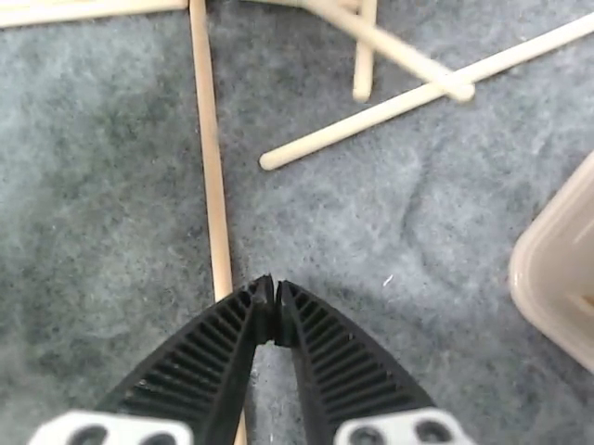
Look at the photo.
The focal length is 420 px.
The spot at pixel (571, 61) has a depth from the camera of 13.9 centimeters.
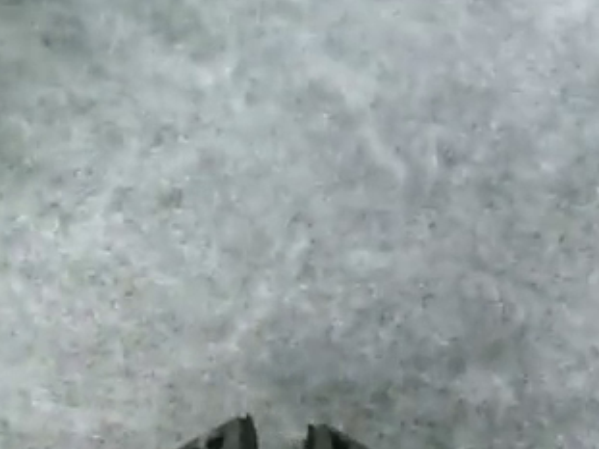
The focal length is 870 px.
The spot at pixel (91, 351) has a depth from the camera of 17.1 centimeters.
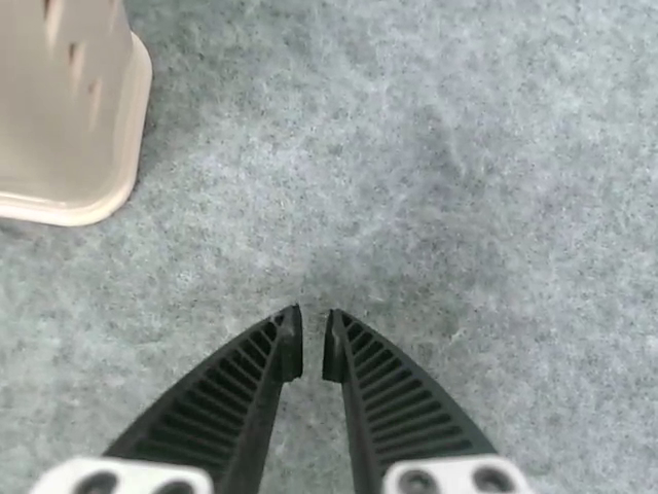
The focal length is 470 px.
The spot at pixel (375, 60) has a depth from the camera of 18.0 centimeters.
